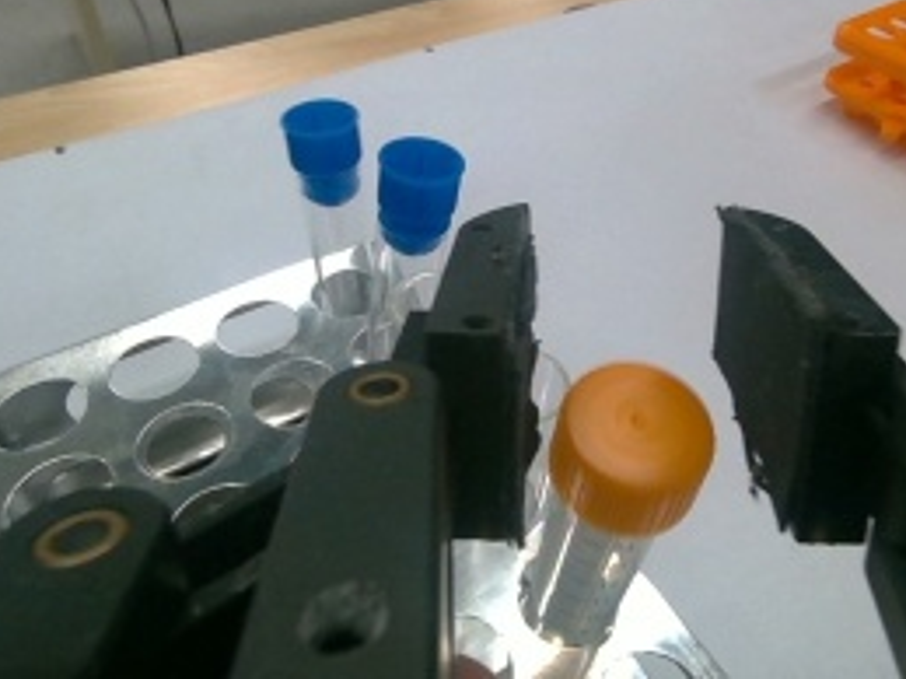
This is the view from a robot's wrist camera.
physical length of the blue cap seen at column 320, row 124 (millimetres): 22
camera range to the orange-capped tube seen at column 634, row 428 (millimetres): 84
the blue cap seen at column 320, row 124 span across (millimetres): 14
